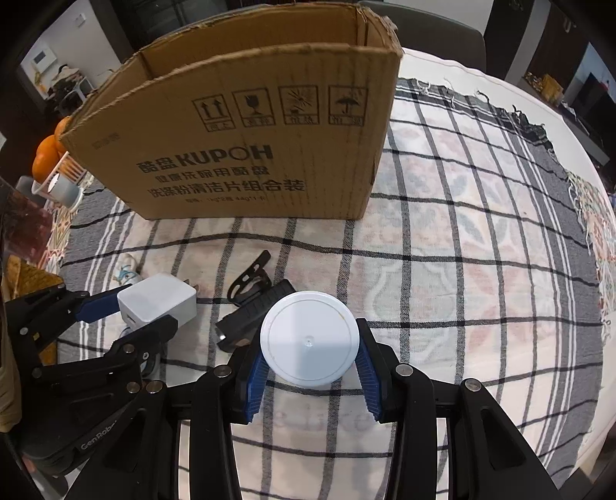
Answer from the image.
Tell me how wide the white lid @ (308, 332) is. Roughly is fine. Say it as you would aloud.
Four centimetres

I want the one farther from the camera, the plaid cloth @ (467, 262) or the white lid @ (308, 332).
The plaid cloth

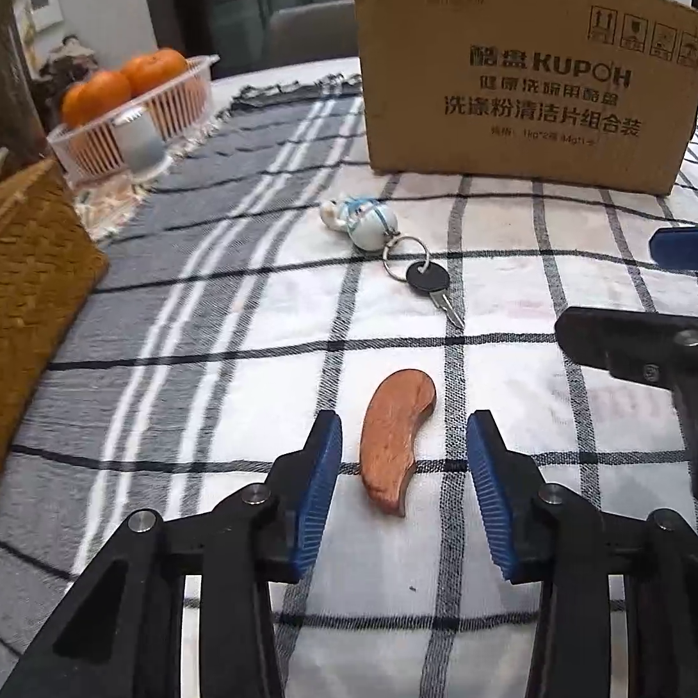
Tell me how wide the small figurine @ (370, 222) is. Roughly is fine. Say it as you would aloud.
Two centimetres

